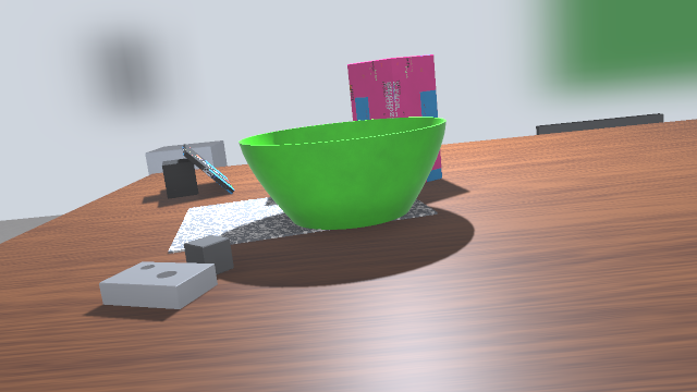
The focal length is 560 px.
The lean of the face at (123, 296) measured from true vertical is 0 deg.
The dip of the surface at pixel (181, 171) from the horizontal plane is 90 deg.
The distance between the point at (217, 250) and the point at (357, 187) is 6.4 inches.
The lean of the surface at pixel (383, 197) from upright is 31 deg.
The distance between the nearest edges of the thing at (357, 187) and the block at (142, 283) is 5.5 inches.
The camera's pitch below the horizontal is 12 deg.
